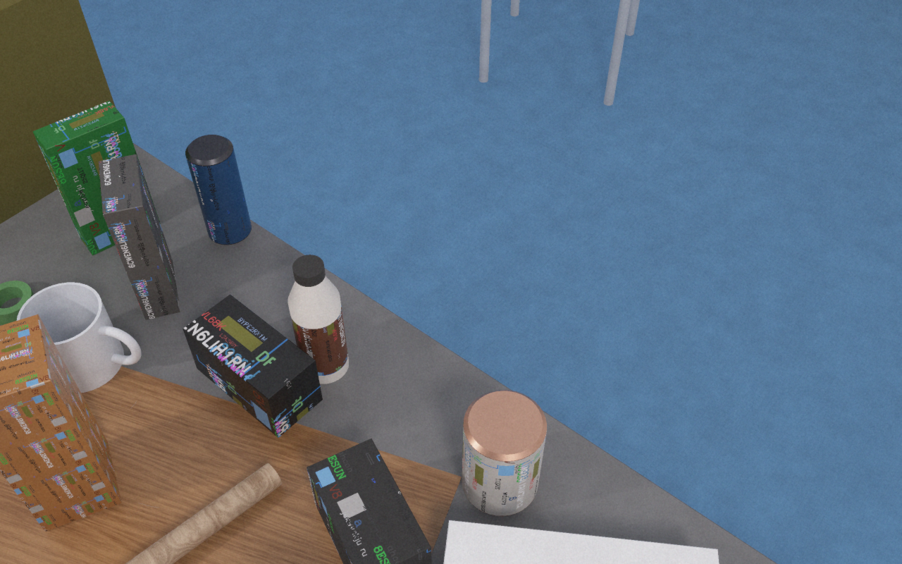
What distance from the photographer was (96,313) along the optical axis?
0.949 metres

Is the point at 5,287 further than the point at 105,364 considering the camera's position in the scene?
Yes

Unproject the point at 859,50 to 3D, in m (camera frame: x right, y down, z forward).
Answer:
(1.284, -0.728, 2.771)

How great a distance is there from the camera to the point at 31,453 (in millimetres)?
741

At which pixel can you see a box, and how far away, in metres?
(138, 235), 0.903 metres

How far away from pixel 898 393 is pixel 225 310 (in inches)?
62.15

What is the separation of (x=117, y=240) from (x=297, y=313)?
209 millimetres

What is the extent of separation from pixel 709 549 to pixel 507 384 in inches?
46.35

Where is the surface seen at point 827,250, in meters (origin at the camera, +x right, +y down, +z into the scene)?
(0.937, -0.078, 2.193)

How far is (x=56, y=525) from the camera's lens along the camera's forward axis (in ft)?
2.705

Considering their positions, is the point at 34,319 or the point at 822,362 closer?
the point at 34,319

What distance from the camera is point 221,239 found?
1.061 m

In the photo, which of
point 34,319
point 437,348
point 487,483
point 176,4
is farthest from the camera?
point 176,4

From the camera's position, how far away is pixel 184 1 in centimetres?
294.7

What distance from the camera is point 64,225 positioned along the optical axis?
3.592ft

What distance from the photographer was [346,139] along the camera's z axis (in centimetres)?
247.1

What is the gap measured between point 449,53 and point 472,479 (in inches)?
84.19

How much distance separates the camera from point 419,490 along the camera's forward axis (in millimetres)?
854
